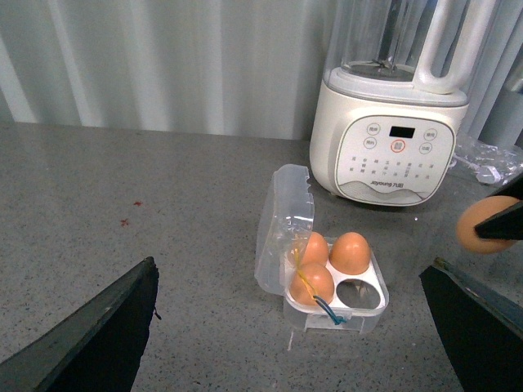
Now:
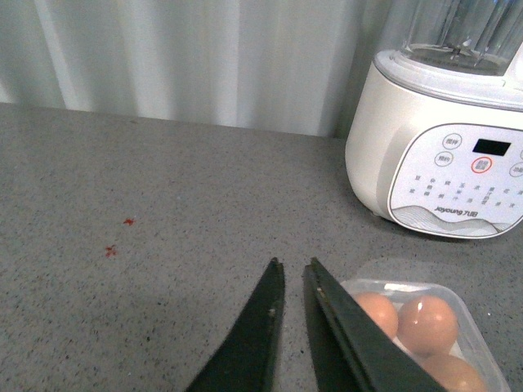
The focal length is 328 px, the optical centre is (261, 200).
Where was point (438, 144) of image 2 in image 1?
[364, 132]
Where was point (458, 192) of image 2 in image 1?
[385, 168]
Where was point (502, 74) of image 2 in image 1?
[411, 80]
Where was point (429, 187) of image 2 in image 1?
[363, 165]
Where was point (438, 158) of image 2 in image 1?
[366, 142]
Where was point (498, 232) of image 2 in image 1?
[422, 199]
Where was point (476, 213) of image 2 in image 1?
[402, 184]
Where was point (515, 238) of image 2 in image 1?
[444, 208]
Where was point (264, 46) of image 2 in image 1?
[243, 67]
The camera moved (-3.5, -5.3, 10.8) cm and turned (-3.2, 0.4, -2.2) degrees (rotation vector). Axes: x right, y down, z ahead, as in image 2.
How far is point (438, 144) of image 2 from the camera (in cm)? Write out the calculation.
In image 1: (364, 132)
Lens distortion: small
With the camera's turn undone = (364, 132) rotated by (3.2, -0.4, 2.2) degrees = (366, 117)
Shift in x = 366 - 438 = -72 px
Pixels from centre = 366 - 261 = 105 px
Depth = (focal length * move right - pixels from centre * move ahead) / shift = (328 * (-3.5) - 105 * 10.8) / (-72) = (-1148 - 1134) / (-72) = -2282 / (-72) = 31.7 cm
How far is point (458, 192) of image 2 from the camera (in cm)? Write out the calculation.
In image 1: (385, 168)
Lens distortion: small
With the camera's turn undone = (385, 168) rotated by (3.2, -0.4, 2.2) degrees = (385, 154)
Shift in x = 385 - 458 = -73 px
Pixels from centre = 385 - 261 = 124 px
Depth = (focal length * move right - pixels from centre * move ahead) / shift = (328 * (-3.5) - 124 * 10.8) / (-73) = (-1148 - 1339.2) / (-73) = -2487.2 / (-73) = 34.1 cm
